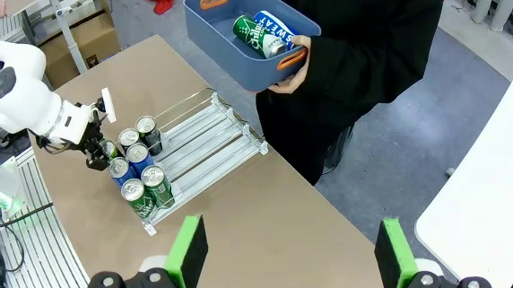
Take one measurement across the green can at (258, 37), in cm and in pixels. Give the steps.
Real size ≈ 5.0 cm
Edges: (251, 47), (265, 29)
Size in pixels = √((265 − 251)² + (47 − 29)²) = 23 px
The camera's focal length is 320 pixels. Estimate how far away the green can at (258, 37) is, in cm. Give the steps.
Distance = focal length × real size / size in pixels = 320 × 5.0 / 23 = 69.6 cm
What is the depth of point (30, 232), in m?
0.764
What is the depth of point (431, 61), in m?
2.579
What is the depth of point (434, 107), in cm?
226.4
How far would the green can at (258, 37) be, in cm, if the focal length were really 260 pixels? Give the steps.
Distance = focal length × real size / size in pixels = 260 × 5.0 / 23 = 56.5 cm
